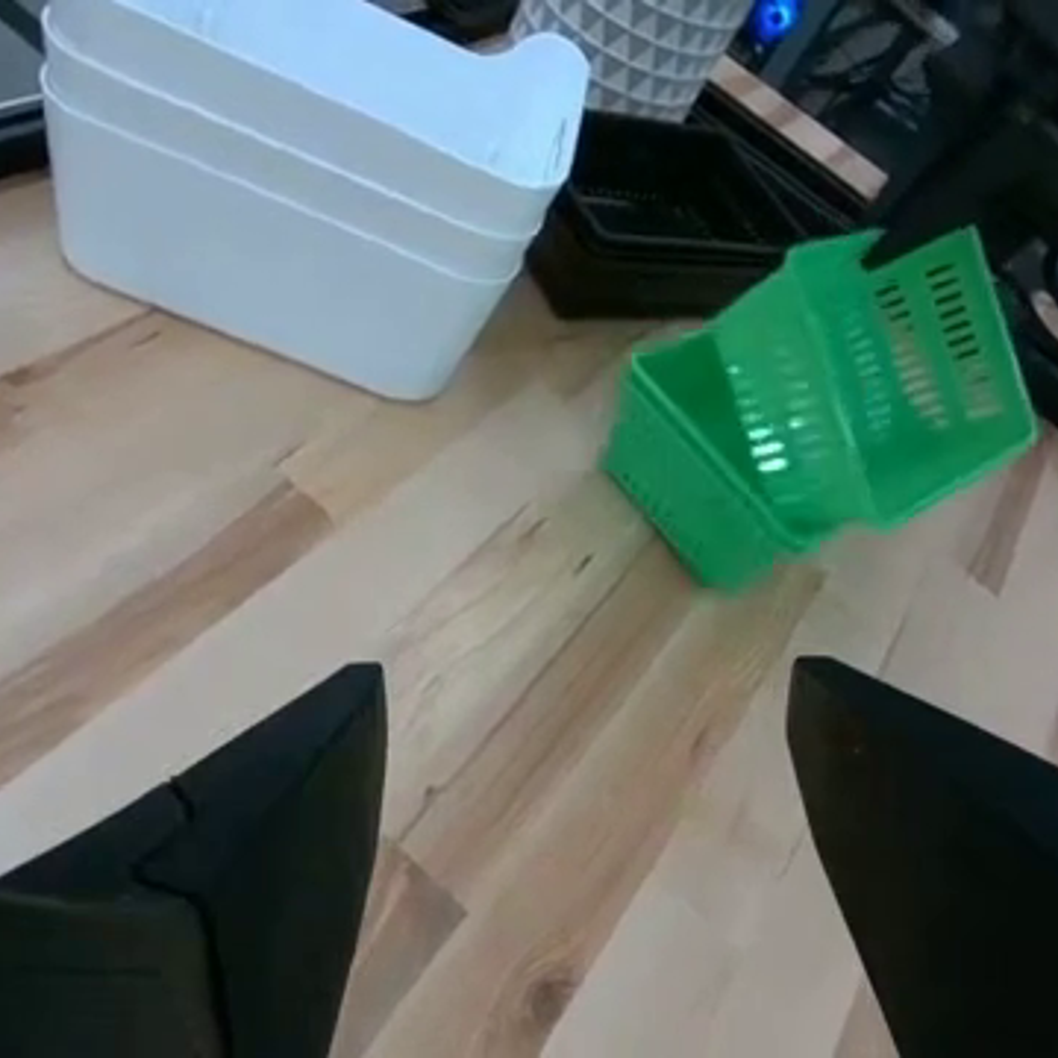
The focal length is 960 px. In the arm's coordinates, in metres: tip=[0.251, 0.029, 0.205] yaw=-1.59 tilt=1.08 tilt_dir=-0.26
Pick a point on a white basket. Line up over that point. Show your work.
White basket: at (180, 236)
Spot straight below the gripper: below the image
Error right in the image ≈ -0.078 m
Error up in the image ≈ 0.278 m
Image right, in the arm's axes = (cos(yaw), sin(yaw)) = (cos(-1.59), sin(-1.59)) = (-0.019, -1.000)
Image up, in the arm's axes = (-sin(yaw), cos(yaw)) = (1.000, -0.019)
Move = error right × image right + error up × image up = -0.078 × (-0.019, -1.000) + 0.278 × (1.000, -0.019) = (0.279, 0.073) m
Target = tip + move = (0.251, 0.029) + (0.279, 0.073) = (0.530, 0.102) m
Length of the move = √(0.279² + 0.073²) = 0.288 m
Lined up before moving (within 0.02 m)? 0.288 ≥ 0.02, so no
